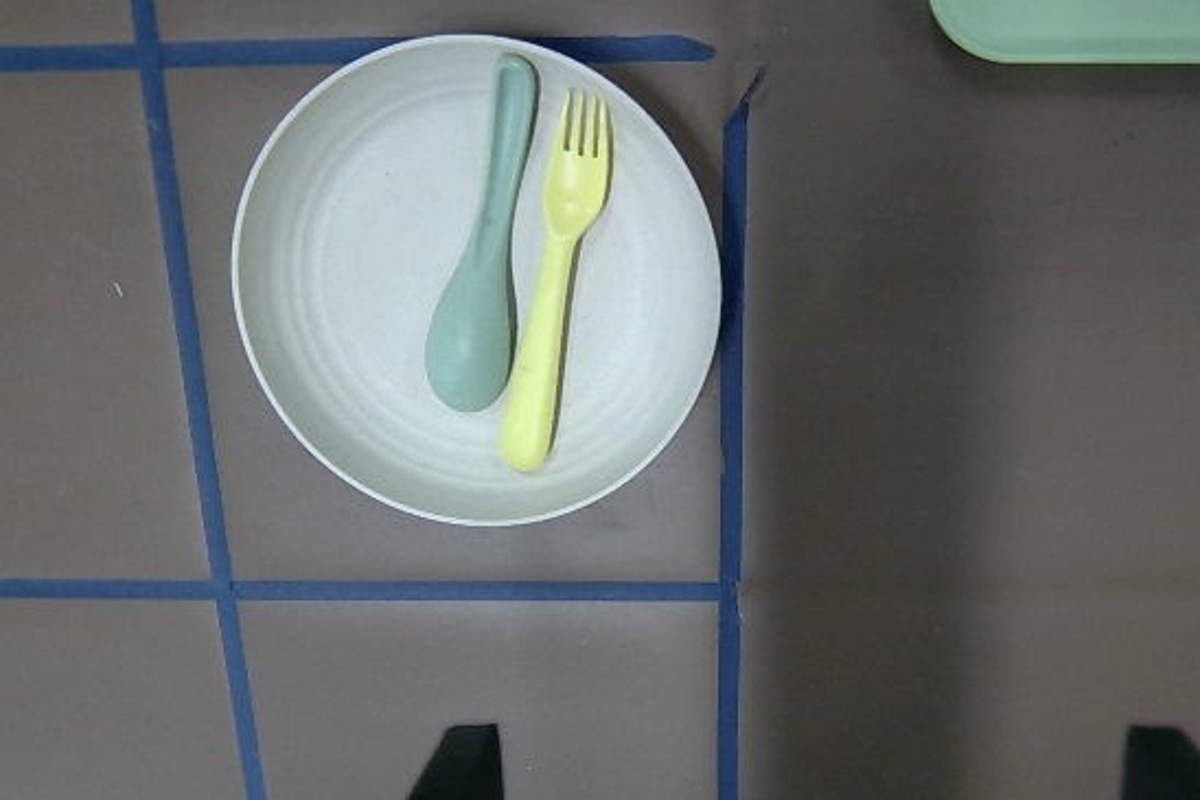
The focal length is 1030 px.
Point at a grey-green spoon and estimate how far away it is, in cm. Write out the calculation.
Location: (469, 332)
Endpoints: (462, 410), (496, 66)
Size in pixels = √((496 - 462)² + (410 - 66)²) = 346 px
True size ≈ 14.9 cm
Distance from the camera = focal length · true size / size in pixels = 1030 · 14.9 / 346 = 44.4 cm
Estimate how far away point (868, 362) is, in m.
0.455
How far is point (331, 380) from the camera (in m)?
0.461
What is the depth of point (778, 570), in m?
0.487
